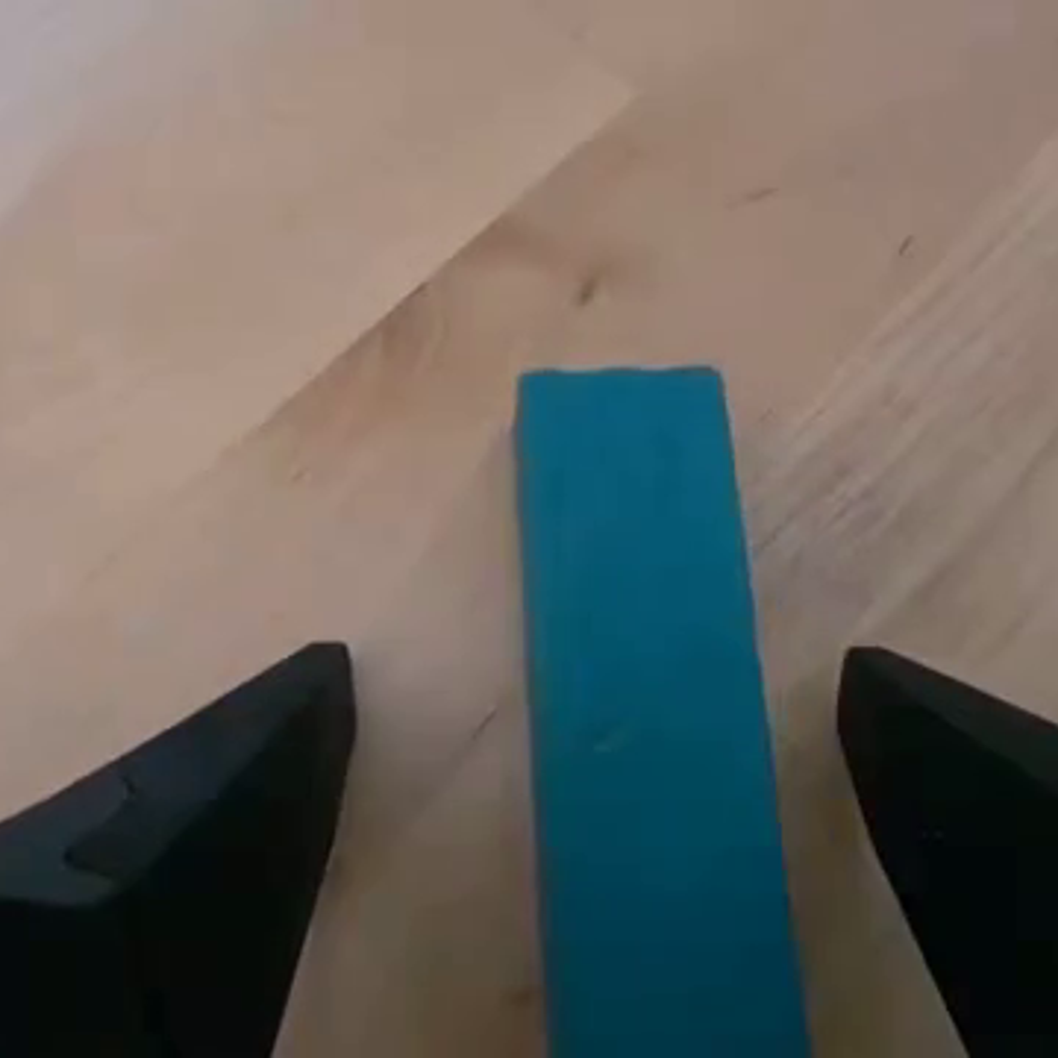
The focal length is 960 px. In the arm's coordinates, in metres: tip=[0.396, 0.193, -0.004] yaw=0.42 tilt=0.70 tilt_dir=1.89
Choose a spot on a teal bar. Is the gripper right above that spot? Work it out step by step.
Teal bar: pixel (648, 703)
Where the gripper would land: (595, 704)
Offset right in the picture: about 0.002 m
Offset up in the picture: about -0.003 m
Picture right, in the arm's axes = (cos(yaw), sin(yaw)) = (cos(0.42), sin(0.42)) = (0.913, 0.408)
Picture up, in the arm's axes = (-sin(yaw), cos(yaw)) = (-0.408, 0.913)
Move = offset right * picture right + offset up * picture up = 0.002 * (0.913, 0.408) + (-0.003) * (-0.408, 0.913) = (0.003, -0.002) m
Target = tip + move = (0.396, 0.193) + (0.003, -0.002) = (0.399, 0.191) m
Length of the move = sqrt(0.003^2 + (-0.002)^2) = 0.004 m
Lined up (within 0.02 m)? 0.004 < 0.02, so yes
